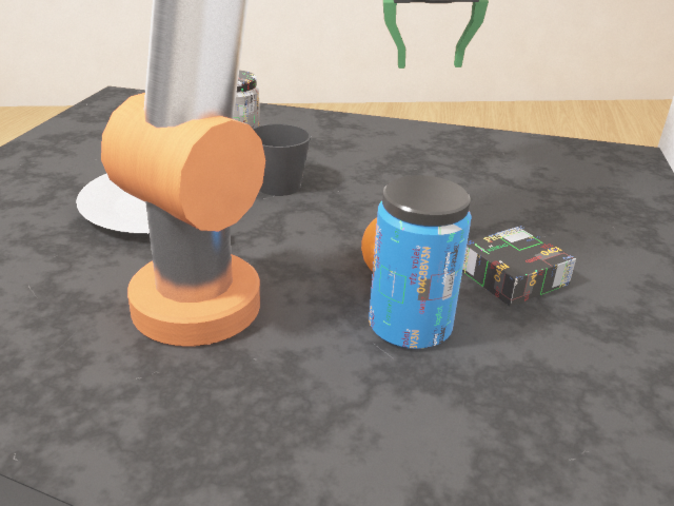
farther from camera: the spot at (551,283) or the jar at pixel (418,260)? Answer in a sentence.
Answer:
Of the spot at (551,283) and the jar at pixel (418,260), the more distant from the viewpoint is the spot at (551,283).
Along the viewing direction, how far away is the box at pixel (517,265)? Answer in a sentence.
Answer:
The distance from the camera to the box at pixel (517,265) is 28.5 inches.
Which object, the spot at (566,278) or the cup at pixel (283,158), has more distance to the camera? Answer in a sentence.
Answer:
Comparing how far the spot at (566,278) and the cup at pixel (283,158) are from the camera, the farther is the cup at pixel (283,158).
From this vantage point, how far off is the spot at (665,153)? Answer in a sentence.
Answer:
The camera depth at the spot at (665,153) is 44.1 inches.
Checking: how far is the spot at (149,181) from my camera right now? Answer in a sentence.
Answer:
In camera coordinates, the spot at (149,181) has a depth of 22.1 inches.
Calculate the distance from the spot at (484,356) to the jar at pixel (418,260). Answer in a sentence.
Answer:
A string stretched from the spot at (484,356) to the jar at pixel (418,260) would measure 5.2 inches.
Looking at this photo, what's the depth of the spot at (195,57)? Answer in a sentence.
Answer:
The spot at (195,57) has a depth from the camera of 21.0 inches.
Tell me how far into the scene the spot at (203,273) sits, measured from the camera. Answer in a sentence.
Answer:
The camera is separated from the spot at (203,273) by 24.7 inches.
